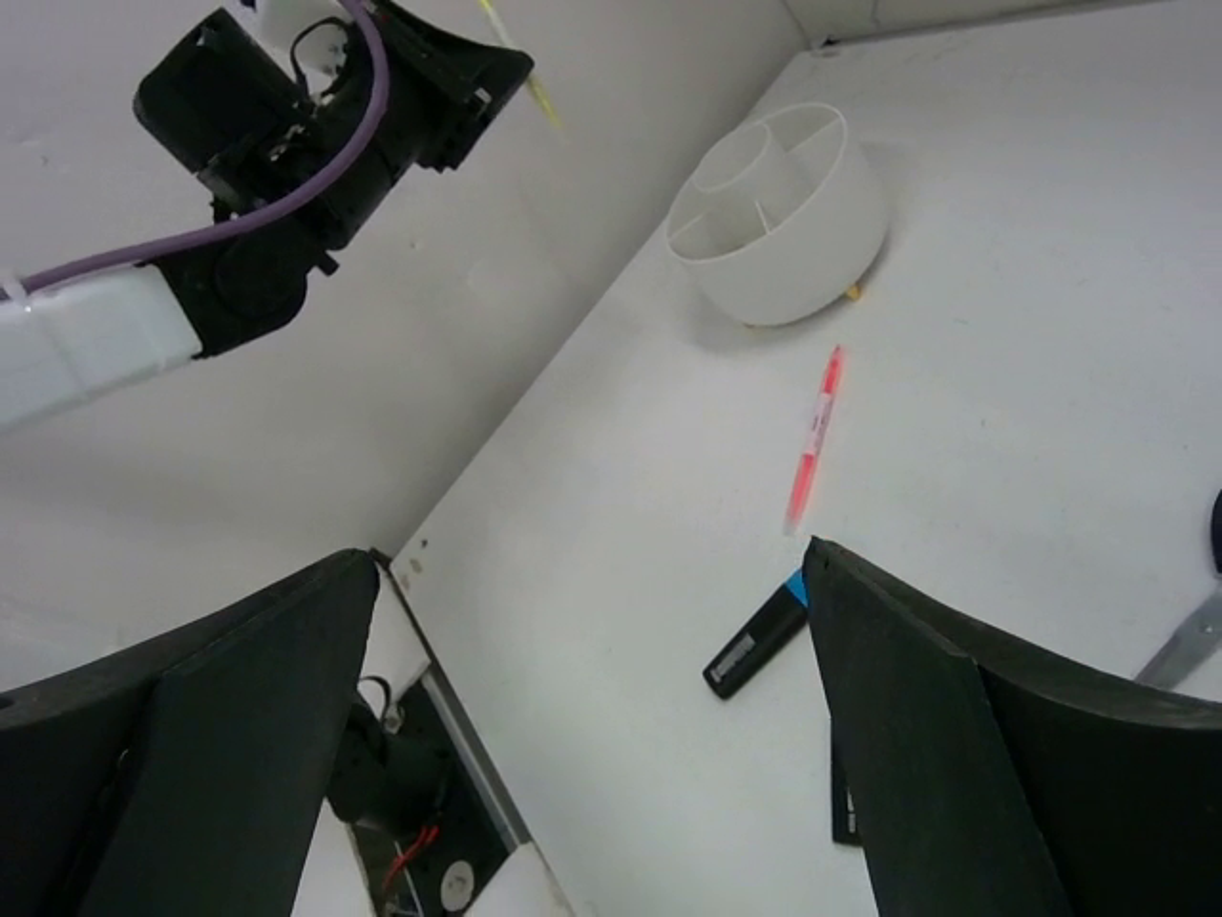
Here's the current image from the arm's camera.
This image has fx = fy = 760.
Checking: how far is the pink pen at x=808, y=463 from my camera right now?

48.6cm, roughly.

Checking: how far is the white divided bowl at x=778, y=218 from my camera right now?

51.8cm, roughly.

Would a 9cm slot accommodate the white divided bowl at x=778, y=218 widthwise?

No.

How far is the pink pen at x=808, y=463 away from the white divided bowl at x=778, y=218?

They're about 17.2cm apart.

